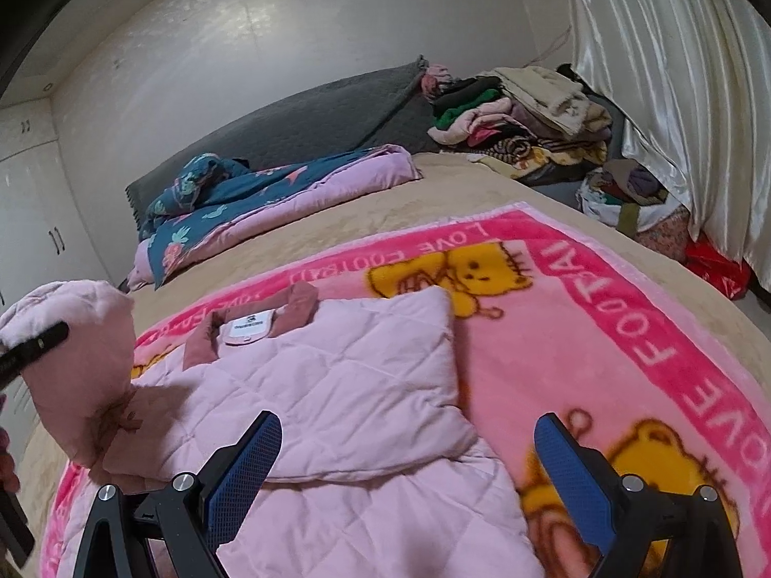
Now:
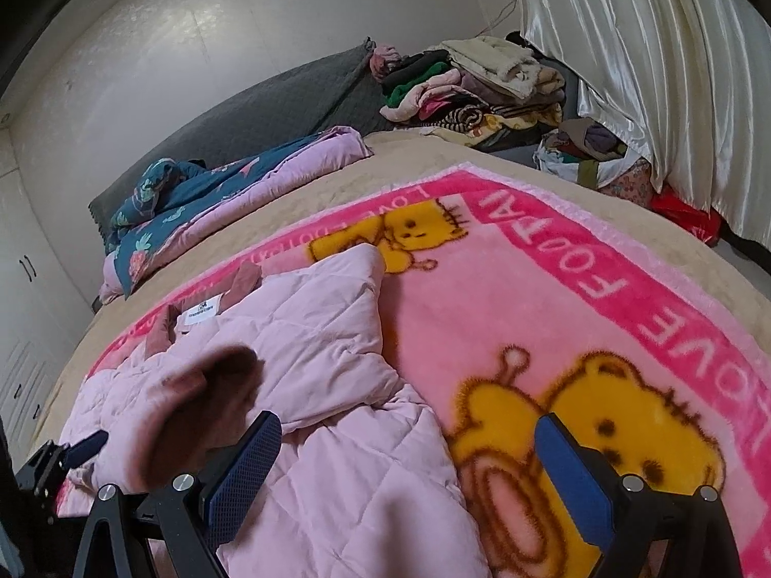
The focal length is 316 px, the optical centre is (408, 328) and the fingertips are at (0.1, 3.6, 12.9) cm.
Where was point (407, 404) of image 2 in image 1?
[483, 459]
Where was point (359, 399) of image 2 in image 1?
[440, 452]
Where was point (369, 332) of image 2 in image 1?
[449, 385]
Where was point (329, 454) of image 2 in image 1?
[411, 504]
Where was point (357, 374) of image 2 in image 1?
[440, 428]
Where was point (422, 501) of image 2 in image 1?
[504, 551]
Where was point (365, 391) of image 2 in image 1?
[447, 445]
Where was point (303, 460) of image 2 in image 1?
[381, 507]
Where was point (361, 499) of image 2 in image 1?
[446, 548]
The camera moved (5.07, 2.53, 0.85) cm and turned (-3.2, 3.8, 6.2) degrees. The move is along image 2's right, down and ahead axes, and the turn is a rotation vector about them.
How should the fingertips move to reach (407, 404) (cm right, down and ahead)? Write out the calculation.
Same point in image 1: (483, 459)
Lens distortion: too large to triangulate
Depth by eye ≈ 20.3 cm
Right of the camera = (x - centre x) * depth / focal length = (407 - 408) * 20.3 / 316 = -0.1 cm
Down from the camera = (y - centre y) * depth / focal length = (404 - 328) * 20.3 / 316 = 4.9 cm
Offset = (right, down, depth) - fingertips = (-0.1, 4.9, 20.3) - (0.1, 3.6, 12.9) = (-0.2, 1.3, 7.4) cm
Would the fingertips close on that exact spot? no
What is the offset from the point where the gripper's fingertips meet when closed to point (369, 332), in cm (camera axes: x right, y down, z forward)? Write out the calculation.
Same point in image 1: (449, 385)
Lens distortion: small
Without the rotation = (449, 385) rotated by (3.2, -3.8, -6.2) degrees = (432, 363)
Disparity in x = 432 - 369 = 63 px
Pixels from centre = 432 - 408 = 24 px
Depth = (focal length * move right - pixels from centre * move ahead) / disparity = (316 * 5.07 - 24 * 0.85) / 63 = (1602.12 - 20.4) / 63 = 1581.72 / 63 = 25.1 cm
Right of the camera = (x - centre x) * depth / focal length = (369 - 408) * 25.1 / 316 = -3.1 cm
Down from the camera = (y - centre y) * depth / focal length = (332 - 328) * 25.1 / 316 = 0.3 cm
Offset = (right, down, depth) - fingertips = (-3.1, 0.3, 25.1) - (0.1, 3.6, 12.9) = (-3.2, -3.3, 12.2) cm
Would the fingertips close on that exact spot? no
